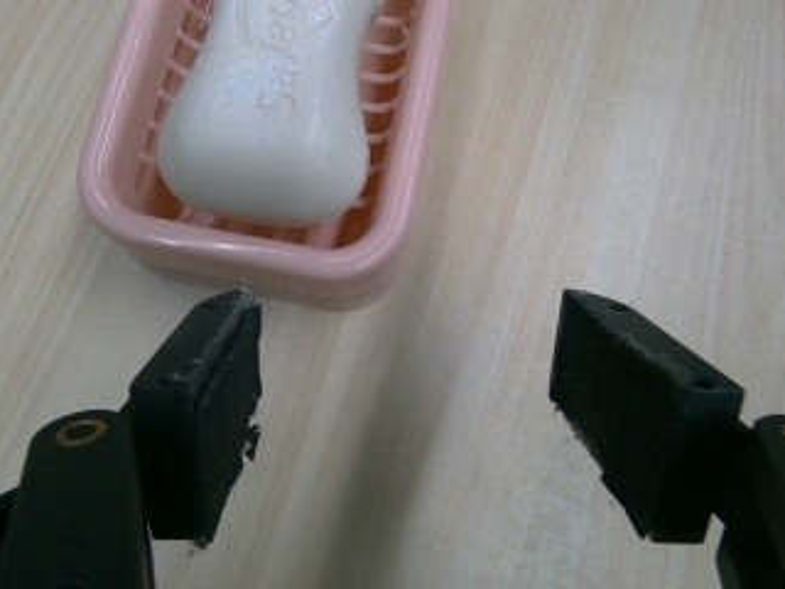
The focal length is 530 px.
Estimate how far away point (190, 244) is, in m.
0.13
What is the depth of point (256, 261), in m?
0.13
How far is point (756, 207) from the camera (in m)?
0.17
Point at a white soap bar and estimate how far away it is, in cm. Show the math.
Position in the image: (261, 141)
Opposite edges: (176, 100), (362, 115)
Size in pixels = √((362 − 176)² + (115 − 100)²) = 187 px
Physical size ≈ 4.3 cm
Depth = focal length × physical size / size in pixels = 530 × 4.3 / 187 = 12.2 cm
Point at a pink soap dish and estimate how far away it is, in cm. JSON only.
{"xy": [322, 263], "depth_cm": 12.7}
